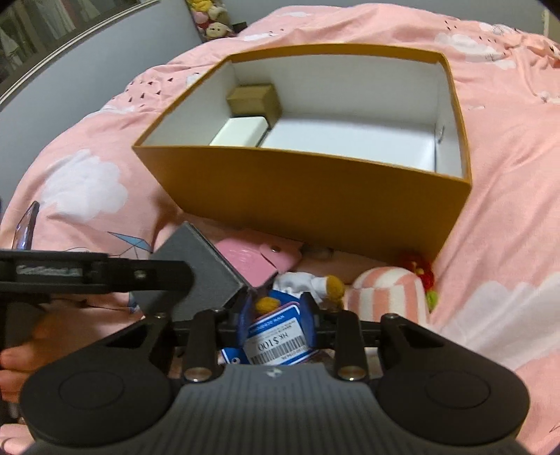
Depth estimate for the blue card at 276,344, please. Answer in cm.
15.8 centimetres.

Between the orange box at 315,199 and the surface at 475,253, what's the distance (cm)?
14.3 centimetres.

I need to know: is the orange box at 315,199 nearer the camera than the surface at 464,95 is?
Yes.

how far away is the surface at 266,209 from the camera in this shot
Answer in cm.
23.1 centimetres.

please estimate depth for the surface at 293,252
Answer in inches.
9.4 inches.

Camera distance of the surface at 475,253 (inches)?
6.7 inches.

